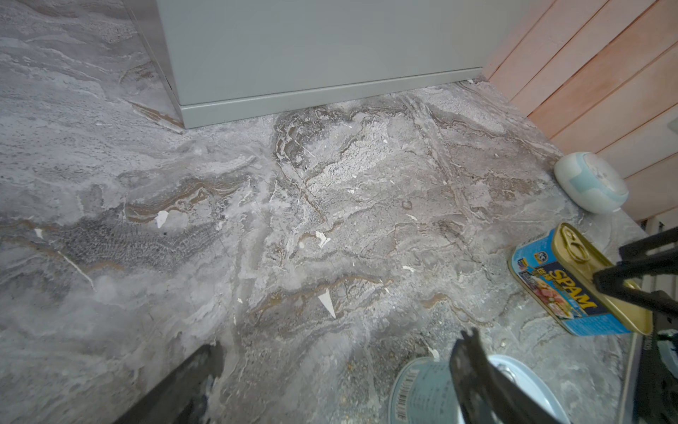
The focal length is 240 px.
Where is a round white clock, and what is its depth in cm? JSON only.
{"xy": [587, 184], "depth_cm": 34.8}
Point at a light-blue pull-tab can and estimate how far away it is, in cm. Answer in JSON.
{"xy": [417, 389], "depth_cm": 14.3}
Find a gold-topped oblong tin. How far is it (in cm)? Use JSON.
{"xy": [572, 283], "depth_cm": 21.6}
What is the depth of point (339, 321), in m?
0.175
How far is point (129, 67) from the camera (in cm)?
22.1
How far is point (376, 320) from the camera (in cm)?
18.4
